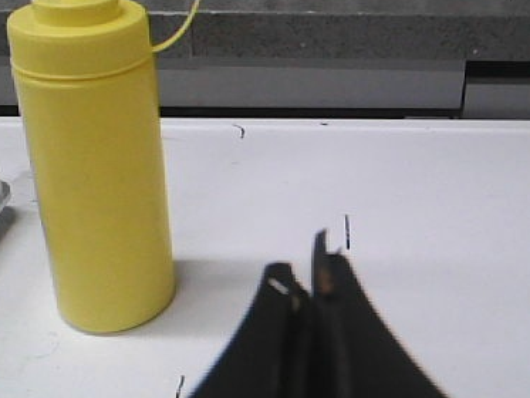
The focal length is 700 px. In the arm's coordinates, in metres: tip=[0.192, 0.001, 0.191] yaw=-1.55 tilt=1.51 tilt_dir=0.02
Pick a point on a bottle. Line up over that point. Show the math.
Bottle: pixel (94, 167)
Spot straight below the gripper: below the image
Gap right in the image ≈ -0.099 m
Gap up in the image ≈ 0.191 m
Image right, in the arm's axes = (cos(yaw), sin(yaw)) = (cos(-1.55), sin(-1.55)) = (0.021, -1.000)
Image up, in the arm's axes = (-sin(yaw), cos(yaw)) = (1.000, 0.021)
Move = gap right · image right + gap up · image up = -0.099 · (0.021, -1.000) + 0.191 · (1.000, 0.021) = (0.189, 0.103) m
Target = tip + move = (0.192, 0.001) + (0.189, 0.103) = (0.381, 0.104) m
Length of the move = √(0.189² + 0.103²) = 0.215 m
Already lined up (within 0.02 m)? 0.215 ≥ 0.02, so no
